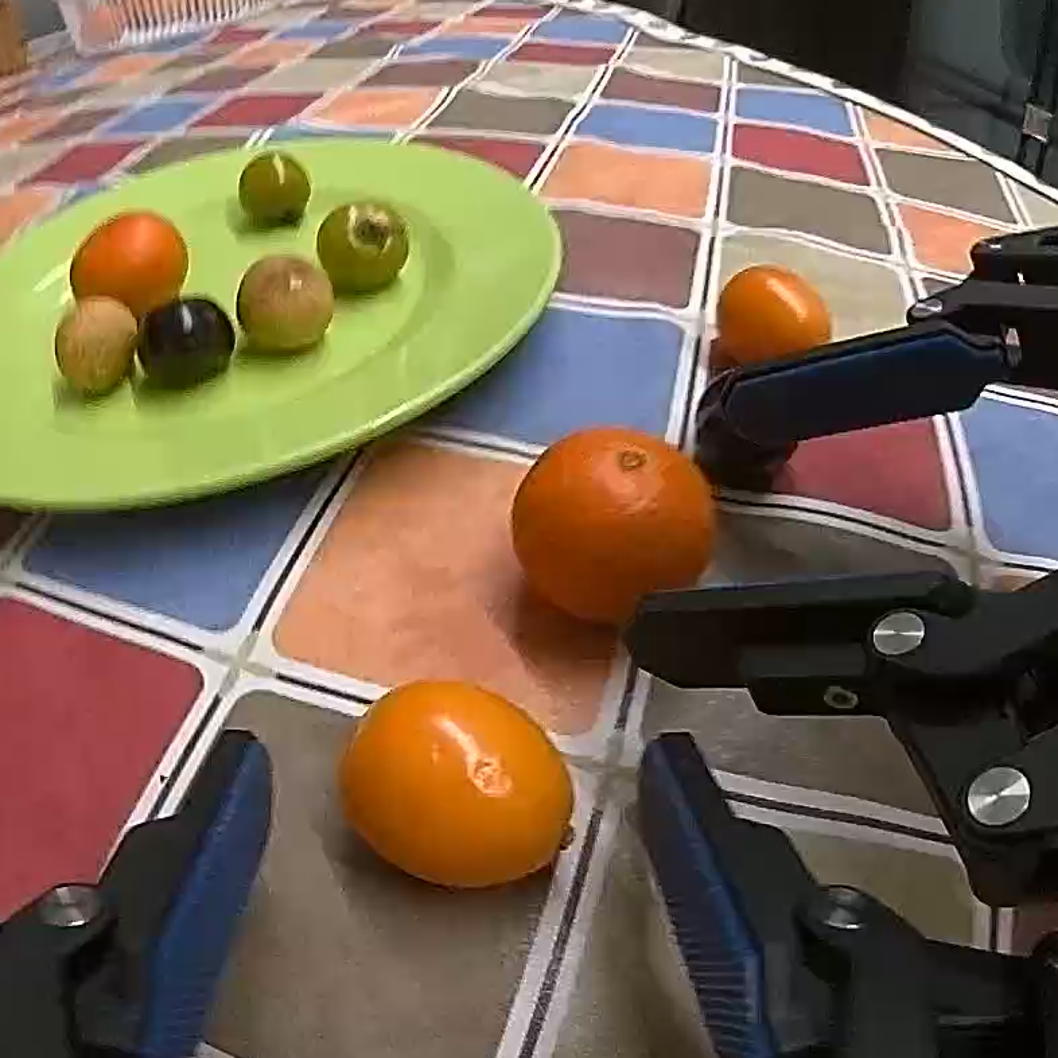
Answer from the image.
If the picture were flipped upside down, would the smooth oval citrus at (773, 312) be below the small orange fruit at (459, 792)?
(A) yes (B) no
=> (A)
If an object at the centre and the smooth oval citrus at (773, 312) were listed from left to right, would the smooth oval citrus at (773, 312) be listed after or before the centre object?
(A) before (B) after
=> (B)
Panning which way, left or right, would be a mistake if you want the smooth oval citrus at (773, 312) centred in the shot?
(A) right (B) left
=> (B)
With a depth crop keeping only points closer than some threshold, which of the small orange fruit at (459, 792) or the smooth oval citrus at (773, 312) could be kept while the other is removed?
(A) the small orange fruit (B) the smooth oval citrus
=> (A)
